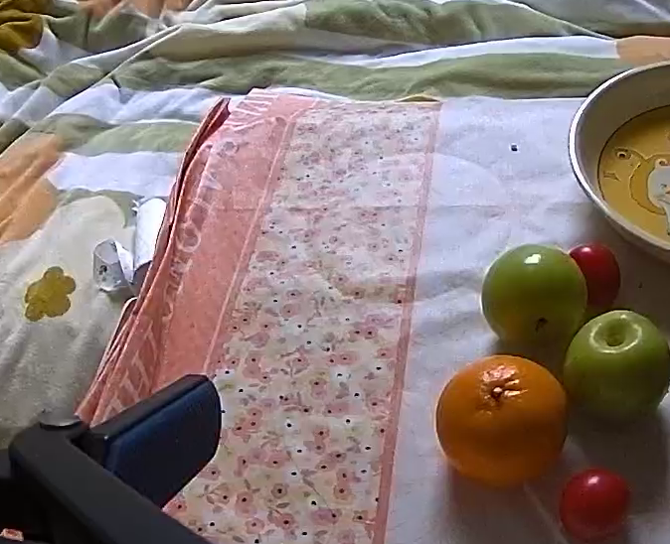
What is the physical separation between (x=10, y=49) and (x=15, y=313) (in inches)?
21.11

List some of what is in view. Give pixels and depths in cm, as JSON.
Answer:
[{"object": "cloth", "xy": [311, 279], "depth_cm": 46.0}]

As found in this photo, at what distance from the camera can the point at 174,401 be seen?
0.442 feet

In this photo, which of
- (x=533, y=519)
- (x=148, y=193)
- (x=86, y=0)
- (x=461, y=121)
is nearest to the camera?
(x=533, y=519)

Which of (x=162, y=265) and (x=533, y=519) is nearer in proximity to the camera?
(x=533, y=519)

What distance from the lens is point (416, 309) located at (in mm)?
429

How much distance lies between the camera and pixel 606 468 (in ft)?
1.10

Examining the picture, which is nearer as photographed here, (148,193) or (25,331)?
(25,331)

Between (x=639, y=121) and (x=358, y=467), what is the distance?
1.016ft

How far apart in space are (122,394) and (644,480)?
0.27 metres

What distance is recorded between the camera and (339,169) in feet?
1.72

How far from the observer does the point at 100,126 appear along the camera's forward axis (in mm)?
1002

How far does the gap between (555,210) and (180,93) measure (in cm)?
69.2

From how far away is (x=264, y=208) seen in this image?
20.22 inches

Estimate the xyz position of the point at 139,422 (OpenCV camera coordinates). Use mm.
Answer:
(-34, 26, 122)

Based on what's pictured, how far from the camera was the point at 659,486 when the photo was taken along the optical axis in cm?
32.2

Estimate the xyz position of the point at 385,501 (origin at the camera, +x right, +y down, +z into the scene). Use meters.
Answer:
(0.022, 0.113, 0.353)

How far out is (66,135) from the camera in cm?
99.3
